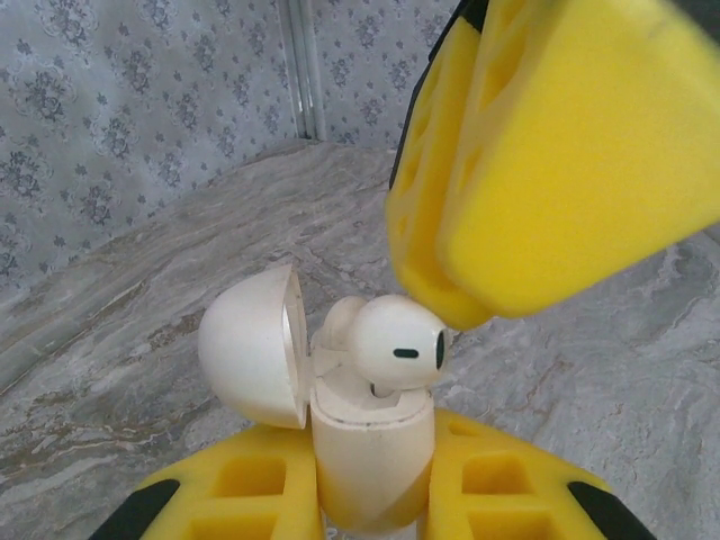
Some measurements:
please estimate depth for point (658, 323)
Answer in meters. Use a full sentence. Answer: From the look of it, point (658, 323) is 0.362 metres from the camera.
How far does the wireless bluetooth earbuds at (394, 343) lie from the point of view of this shot? Answer in meters. Use a full sentence. Answer: From the lens, the wireless bluetooth earbuds at (394, 343) are about 0.065 metres away.
Compared with the white charging case at (371, 444), is point (322, 262) farther from the camera? Write 1 for yes and 0 for no. Answer: 1
